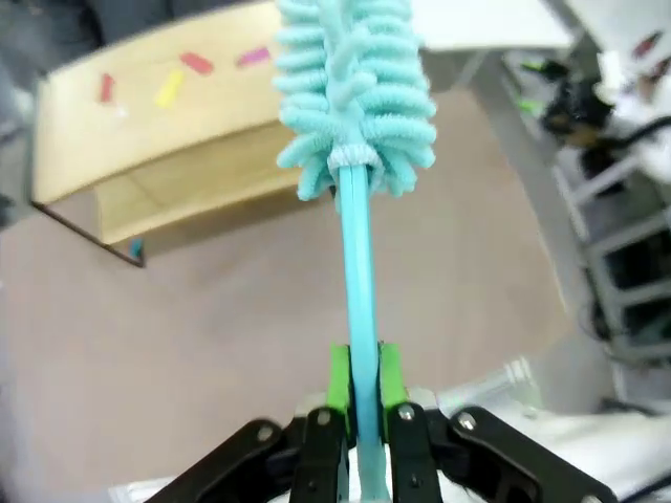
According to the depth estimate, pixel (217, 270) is 67.2 cm from the camera.
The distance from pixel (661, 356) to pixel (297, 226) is 179.1 cm.
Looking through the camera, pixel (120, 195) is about 52.1 cm away.
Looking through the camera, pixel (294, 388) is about 64.0 cm away.
